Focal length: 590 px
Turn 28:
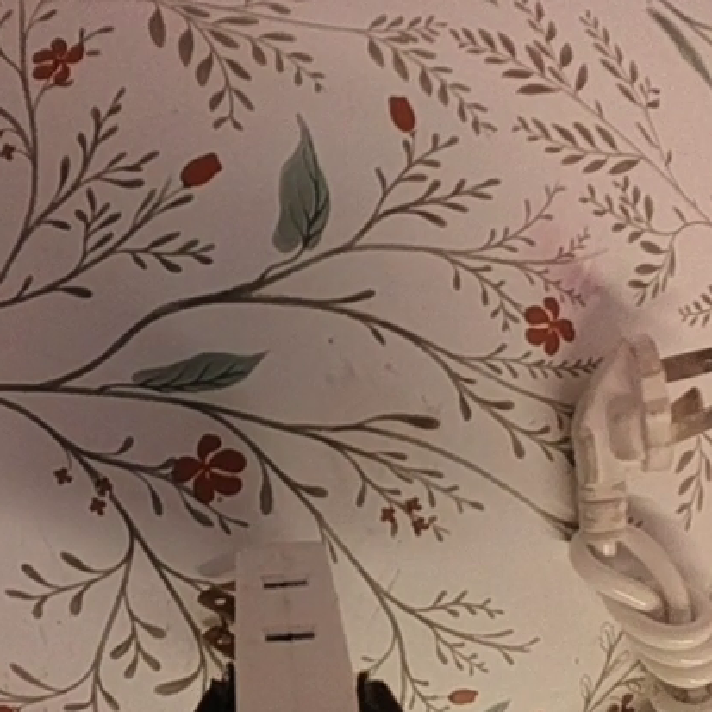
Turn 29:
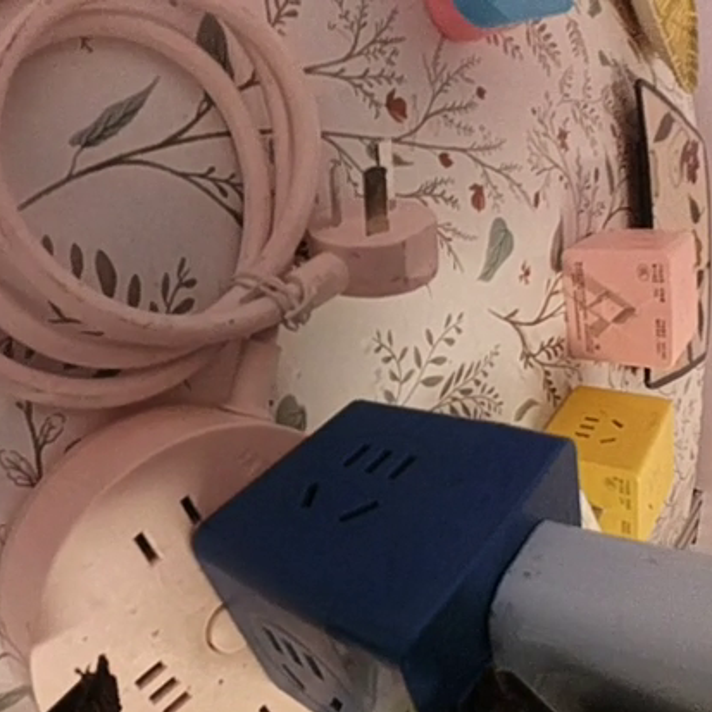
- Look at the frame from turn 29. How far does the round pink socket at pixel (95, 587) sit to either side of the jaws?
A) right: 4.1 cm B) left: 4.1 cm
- B
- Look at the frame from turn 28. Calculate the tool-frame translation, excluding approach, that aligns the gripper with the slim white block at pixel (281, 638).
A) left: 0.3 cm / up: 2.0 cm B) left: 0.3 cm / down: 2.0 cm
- A
